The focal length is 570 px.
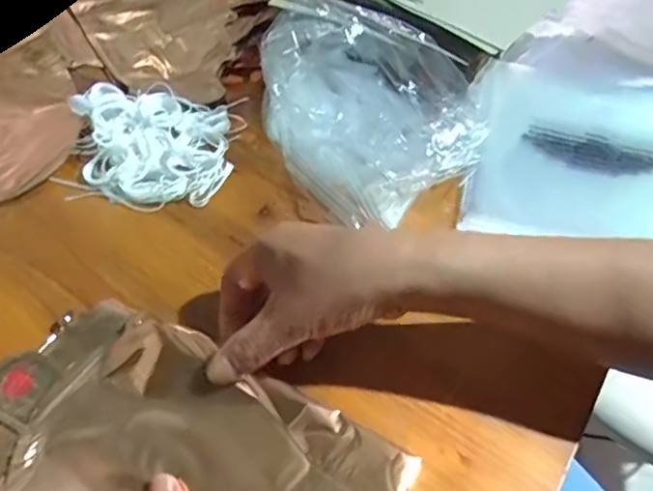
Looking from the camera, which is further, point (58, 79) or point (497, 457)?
point (58, 79)

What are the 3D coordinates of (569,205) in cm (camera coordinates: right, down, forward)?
(21.7, -3.6, 50.5)

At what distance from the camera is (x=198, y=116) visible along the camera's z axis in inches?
18.24

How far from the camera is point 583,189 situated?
0.488 metres

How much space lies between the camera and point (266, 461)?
11.93 inches

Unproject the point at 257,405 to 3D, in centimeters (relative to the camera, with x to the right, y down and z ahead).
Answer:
(-3.9, 8.9, 31.6)

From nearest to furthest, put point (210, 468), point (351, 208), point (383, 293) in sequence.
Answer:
point (383, 293), point (210, 468), point (351, 208)

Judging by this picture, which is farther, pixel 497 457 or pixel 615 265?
pixel 497 457

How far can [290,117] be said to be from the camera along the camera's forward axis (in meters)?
0.430

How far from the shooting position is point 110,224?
1.324 ft

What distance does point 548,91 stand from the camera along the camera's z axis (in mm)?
513

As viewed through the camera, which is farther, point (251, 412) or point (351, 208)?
point (351, 208)

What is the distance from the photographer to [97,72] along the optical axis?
50.9 cm

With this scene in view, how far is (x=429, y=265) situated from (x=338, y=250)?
0.046 m

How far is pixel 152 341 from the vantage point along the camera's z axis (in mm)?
325

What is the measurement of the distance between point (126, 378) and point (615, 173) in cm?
40.2

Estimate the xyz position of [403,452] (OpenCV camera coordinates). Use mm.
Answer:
(42, 112, 306)

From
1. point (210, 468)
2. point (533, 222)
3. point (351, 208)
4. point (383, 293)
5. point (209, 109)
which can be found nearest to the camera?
point (383, 293)

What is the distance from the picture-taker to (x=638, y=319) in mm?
278

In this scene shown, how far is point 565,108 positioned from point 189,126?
322 mm

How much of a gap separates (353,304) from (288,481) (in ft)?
0.336

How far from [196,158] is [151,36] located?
18.9 cm

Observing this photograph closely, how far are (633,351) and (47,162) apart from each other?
0.414 meters
